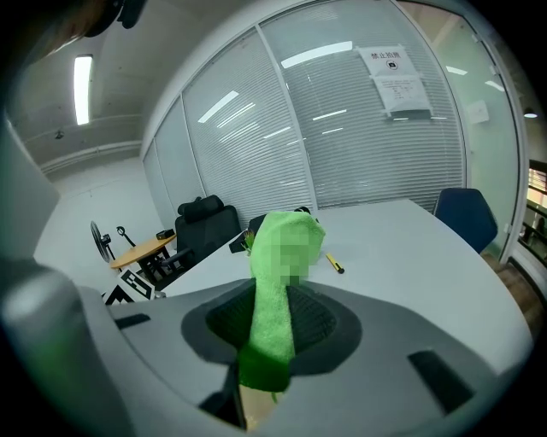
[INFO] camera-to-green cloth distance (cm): 9.5
